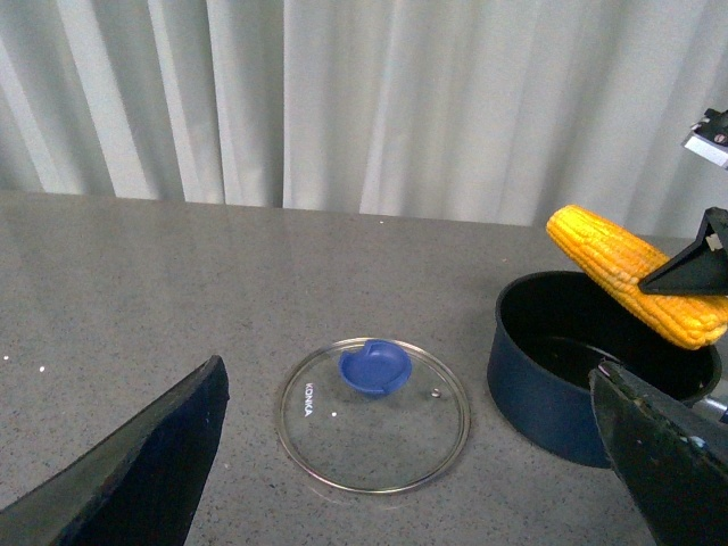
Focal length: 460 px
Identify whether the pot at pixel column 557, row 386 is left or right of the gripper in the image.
right
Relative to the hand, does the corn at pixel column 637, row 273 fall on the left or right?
right
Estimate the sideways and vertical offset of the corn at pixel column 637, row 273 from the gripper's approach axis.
right: 0.201 m, down: 0.098 m
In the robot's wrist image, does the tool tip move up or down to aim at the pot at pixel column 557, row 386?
down
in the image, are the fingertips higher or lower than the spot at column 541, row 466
higher
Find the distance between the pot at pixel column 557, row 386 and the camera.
about 0.325 m
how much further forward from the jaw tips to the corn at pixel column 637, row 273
about 0.221 m
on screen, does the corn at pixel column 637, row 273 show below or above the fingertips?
above
